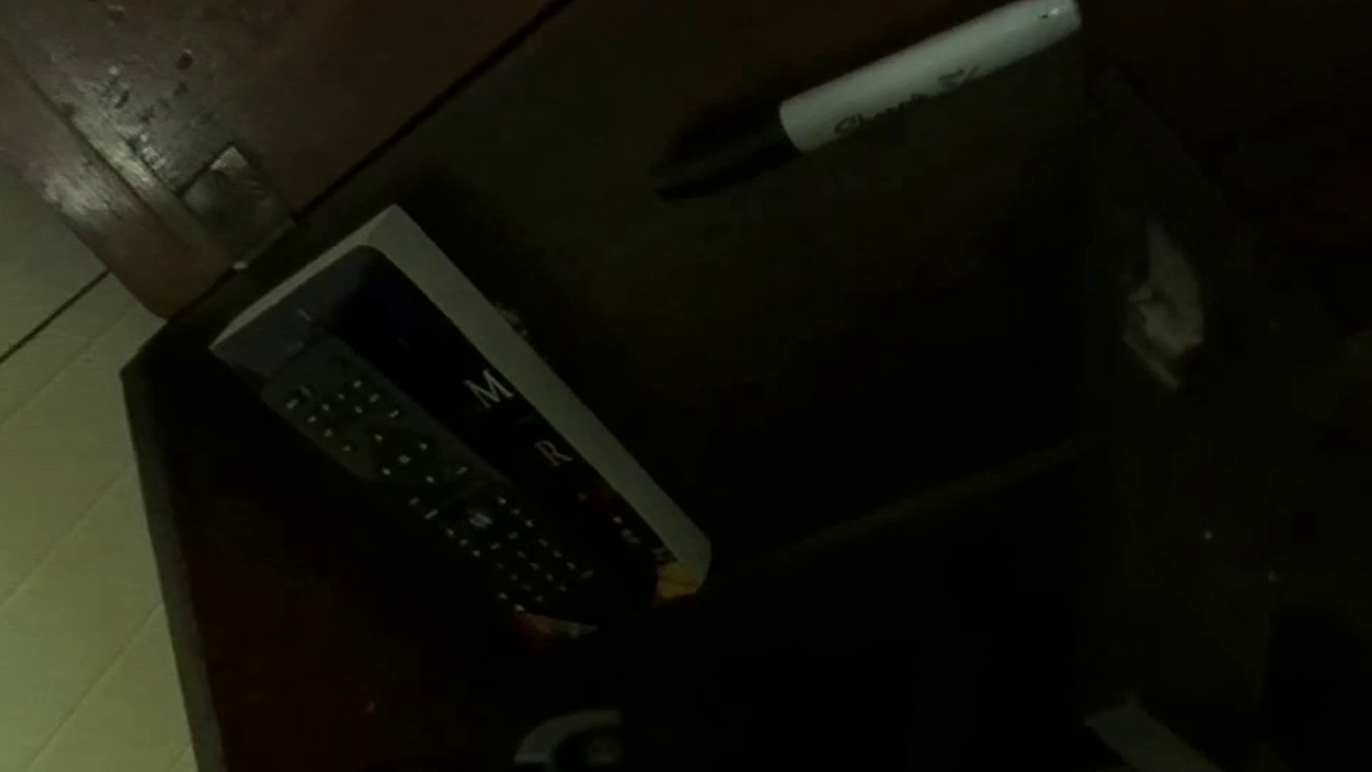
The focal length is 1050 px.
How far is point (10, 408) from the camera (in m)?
0.797
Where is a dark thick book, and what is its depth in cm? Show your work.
Pixel: (544, 378)
Opposite edges: (299, 273), (628, 612)
Size in pixels = √((628 - 299)² + (612 - 273)²) = 472 px
Actual size ≈ 17.8 cm
Distance from the camera = focal length × actual size / size in pixels = 1050 × 17.8 / 472 = 39.6 cm
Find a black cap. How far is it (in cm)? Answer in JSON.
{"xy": [731, 158], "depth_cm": 32.6}
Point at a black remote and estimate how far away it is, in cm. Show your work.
Pixel: (428, 466)
Opposite edges: (299, 273), (628, 613)
Size in pixels = √((628 - 299)² + (613 - 273)²) = 473 px
Actual size ≈ 17.8 cm
Distance from the camera = focal length × actual size / size in pixels = 1050 × 17.8 / 473 = 39.5 cm
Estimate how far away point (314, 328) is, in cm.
39.2
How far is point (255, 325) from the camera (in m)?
0.398
